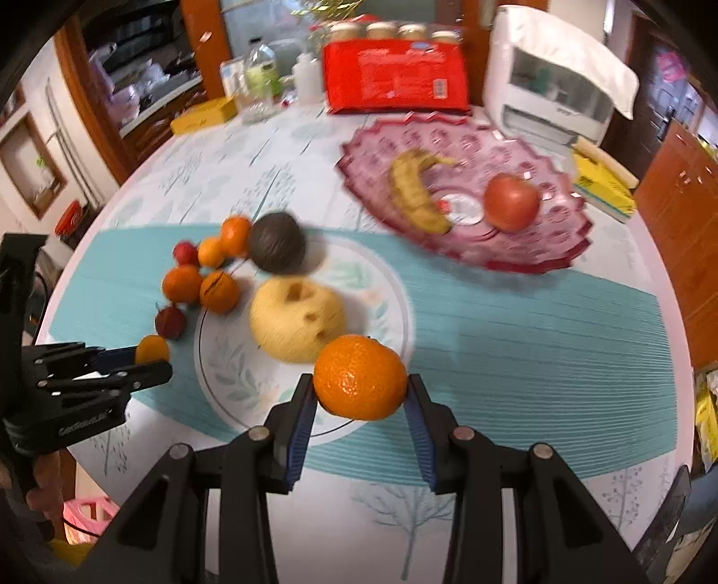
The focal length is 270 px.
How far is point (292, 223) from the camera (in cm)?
23.0
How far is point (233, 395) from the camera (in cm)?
20.5
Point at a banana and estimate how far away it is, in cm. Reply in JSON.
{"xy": [414, 192], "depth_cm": 24.5}
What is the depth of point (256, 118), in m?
0.450
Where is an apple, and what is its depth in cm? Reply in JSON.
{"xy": [512, 202], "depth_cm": 22.8}
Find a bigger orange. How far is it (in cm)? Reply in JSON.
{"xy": [360, 376], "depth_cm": 9.8}
